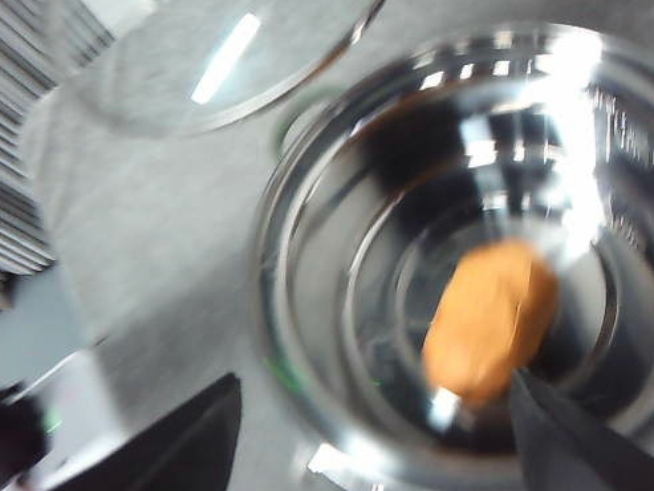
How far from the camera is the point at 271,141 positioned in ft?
1.770

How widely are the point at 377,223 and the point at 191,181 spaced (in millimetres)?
226

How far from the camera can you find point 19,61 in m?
1.308

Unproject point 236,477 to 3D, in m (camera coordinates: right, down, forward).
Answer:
(-0.062, 0.160, 0.423)

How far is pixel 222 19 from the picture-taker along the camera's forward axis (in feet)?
2.089

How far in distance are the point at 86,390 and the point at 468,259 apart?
1.137 ft

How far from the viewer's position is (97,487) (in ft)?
0.272

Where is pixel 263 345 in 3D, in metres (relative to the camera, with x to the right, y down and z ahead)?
(-0.032, 0.050, 0.304)

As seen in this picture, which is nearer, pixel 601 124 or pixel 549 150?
pixel 601 124

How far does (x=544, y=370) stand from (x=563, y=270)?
6.2cm

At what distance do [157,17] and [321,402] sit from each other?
54.2 cm

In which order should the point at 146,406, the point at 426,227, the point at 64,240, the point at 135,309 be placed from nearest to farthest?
the point at 426,227, the point at 146,406, the point at 135,309, the point at 64,240

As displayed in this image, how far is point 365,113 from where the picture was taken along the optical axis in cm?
35.1

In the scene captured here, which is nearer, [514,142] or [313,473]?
[514,142]

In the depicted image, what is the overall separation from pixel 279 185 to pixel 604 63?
0.179 meters

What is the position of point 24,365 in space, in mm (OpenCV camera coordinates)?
(-774, 309, 1617)

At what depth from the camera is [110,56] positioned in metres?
0.683

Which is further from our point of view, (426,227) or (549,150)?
(426,227)

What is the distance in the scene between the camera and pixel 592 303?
0.338 metres

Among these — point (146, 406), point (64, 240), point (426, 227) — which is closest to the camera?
point (426, 227)

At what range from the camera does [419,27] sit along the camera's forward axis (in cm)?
52.7

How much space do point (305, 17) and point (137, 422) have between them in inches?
15.55

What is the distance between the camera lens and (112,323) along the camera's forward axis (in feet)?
1.718
